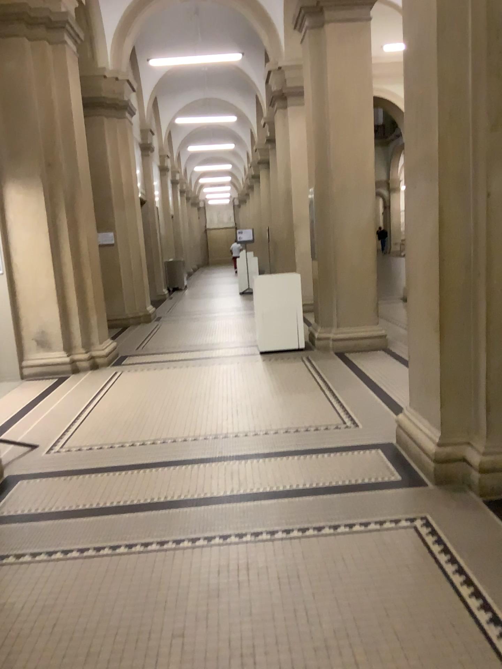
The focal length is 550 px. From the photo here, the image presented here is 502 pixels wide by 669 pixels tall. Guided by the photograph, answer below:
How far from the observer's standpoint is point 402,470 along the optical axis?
11.3ft

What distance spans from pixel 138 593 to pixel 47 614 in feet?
1.23

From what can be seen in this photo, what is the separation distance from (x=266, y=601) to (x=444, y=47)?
9.38 feet

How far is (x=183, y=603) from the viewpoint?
2311 mm

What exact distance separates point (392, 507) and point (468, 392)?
803mm

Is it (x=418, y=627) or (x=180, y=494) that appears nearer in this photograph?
(x=418, y=627)

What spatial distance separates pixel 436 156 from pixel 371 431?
202 centimetres

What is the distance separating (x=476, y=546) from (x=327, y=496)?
85 cm

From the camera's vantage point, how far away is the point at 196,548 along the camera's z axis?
272 cm

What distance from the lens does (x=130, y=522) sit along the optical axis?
301cm

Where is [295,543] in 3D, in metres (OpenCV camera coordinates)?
(0.21, 1.03, 2.70)

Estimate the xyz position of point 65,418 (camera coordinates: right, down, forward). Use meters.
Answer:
(-1.66, 0.76, 4.92)

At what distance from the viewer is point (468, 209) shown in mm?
3010

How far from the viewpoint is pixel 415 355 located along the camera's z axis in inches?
142

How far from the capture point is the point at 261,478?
11.4 ft

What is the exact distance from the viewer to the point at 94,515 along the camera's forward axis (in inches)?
124

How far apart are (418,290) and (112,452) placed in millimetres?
2444

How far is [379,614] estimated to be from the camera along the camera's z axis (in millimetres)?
2168

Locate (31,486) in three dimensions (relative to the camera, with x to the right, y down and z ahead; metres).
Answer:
(-1.43, 1.00, 3.59)
